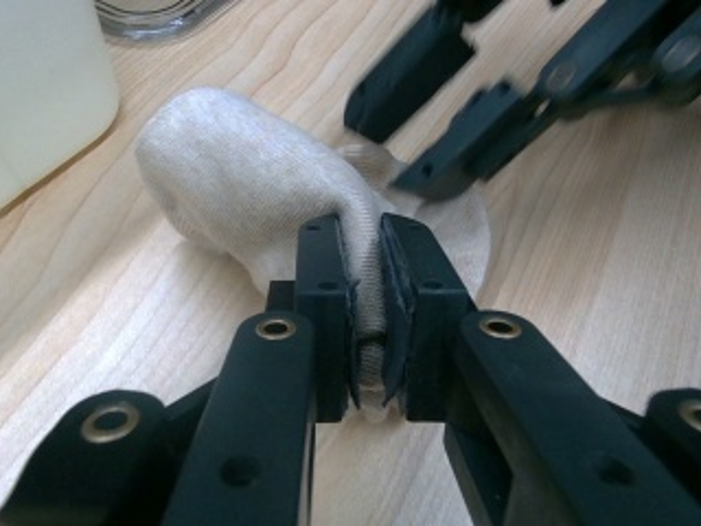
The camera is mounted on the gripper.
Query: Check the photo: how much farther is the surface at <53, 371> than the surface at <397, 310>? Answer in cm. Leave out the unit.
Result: 5
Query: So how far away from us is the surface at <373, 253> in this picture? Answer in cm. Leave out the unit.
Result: 9
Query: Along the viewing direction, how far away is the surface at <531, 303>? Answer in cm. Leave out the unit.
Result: 15
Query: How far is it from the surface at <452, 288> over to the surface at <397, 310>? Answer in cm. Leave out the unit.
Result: 1
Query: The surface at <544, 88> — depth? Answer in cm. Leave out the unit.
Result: 12
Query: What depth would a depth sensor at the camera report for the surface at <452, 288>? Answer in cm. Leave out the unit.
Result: 7
